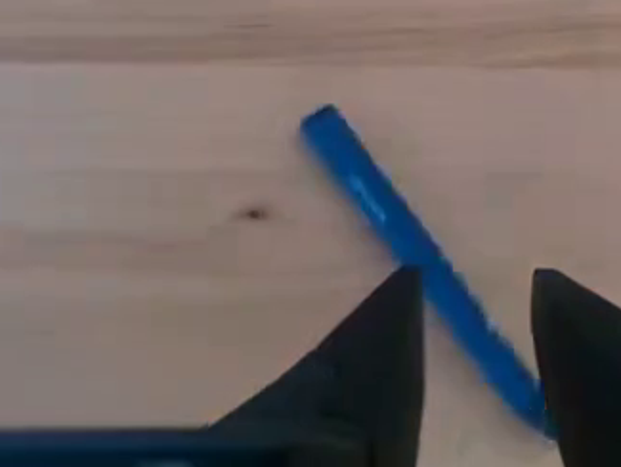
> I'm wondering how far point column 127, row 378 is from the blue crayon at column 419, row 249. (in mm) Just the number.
57
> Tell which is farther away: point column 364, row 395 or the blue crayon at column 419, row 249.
blue crayon at column 419, row 249
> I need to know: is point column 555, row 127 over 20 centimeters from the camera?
No
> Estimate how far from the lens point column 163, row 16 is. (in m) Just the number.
0.118
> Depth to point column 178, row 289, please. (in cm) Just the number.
11.7
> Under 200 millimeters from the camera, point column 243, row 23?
Yes
